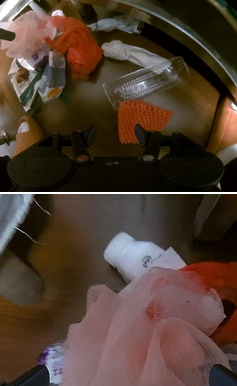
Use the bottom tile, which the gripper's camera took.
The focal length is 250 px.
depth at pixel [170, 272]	22.6 cm.
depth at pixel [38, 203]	34.2 cm.
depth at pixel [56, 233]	32.9 cm.
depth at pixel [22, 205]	19.6 cm.
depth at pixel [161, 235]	31.7 cm.
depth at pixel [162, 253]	26.6 cm.
